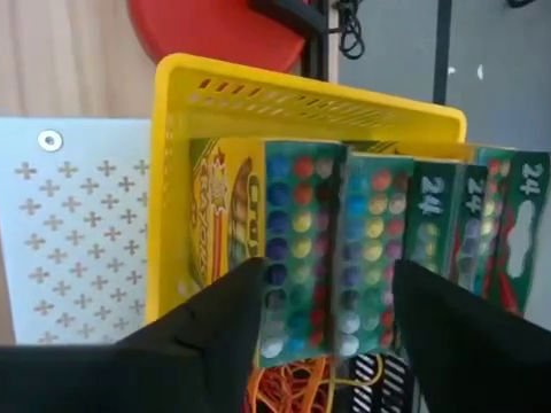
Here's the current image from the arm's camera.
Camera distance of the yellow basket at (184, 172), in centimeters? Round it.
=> 16 cm
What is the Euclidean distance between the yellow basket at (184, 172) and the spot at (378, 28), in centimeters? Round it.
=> 137 cm
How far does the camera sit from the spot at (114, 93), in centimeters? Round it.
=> 30 cm
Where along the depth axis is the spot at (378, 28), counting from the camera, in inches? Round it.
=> 51 in
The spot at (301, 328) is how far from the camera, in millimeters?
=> 119 mm
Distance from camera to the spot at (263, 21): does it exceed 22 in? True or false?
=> False
